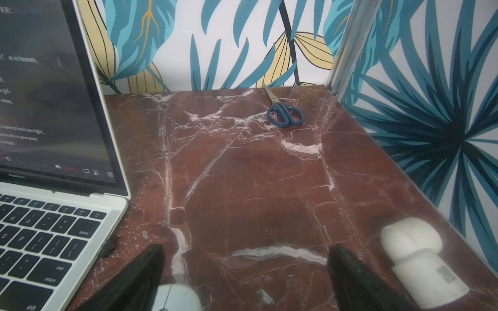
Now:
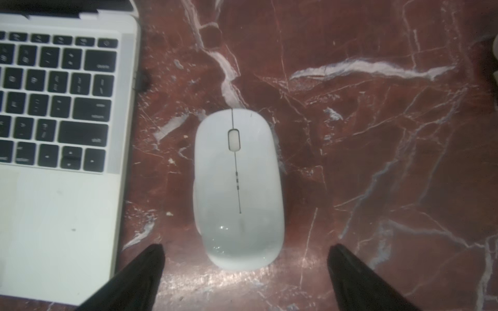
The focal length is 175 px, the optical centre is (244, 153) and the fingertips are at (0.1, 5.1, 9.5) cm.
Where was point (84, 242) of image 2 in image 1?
out of view
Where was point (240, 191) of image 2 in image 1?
out of view
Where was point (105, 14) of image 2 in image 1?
[108, 195]
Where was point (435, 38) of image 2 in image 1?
[340, 233]
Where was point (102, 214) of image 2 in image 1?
out of view
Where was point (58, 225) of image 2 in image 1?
out of view
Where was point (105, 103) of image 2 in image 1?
[66, 266]
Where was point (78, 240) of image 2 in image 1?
out of view
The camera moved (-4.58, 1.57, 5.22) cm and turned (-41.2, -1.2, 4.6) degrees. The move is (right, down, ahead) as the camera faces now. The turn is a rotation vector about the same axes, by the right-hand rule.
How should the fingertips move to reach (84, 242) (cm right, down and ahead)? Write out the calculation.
Match in image 1: out of view, so can't triangulate
Depth by eye ≈ 13.4 cm
Right of the camera ≈ -12.3 cm
Down from the camera ≈ 6.4 cm
From the fingertips = (right, down, depth) - fingertips = (-12.3, 6.4, 13.4) - (0.1, 5.1, 9.5) = (-12.4, 1.3, 3.9) cm
Would closing now pinch that exact spot? no
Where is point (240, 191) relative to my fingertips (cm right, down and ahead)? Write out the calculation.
Match in image 1: out of view, so can't triangulate
Depth by eye ≈ 12.1 cm
Right of the camera ≈ -0.3 cm
Down from the camera ≈ 2.4 cm
From the fingertips = (right, down, depth) - fingertips = (-0.3, 2.4, 12.1) - (0.1, 5.1, 9.5) = (-0.4, -2.7, 2.6) cm
Would closing now pinch that exact spot? no
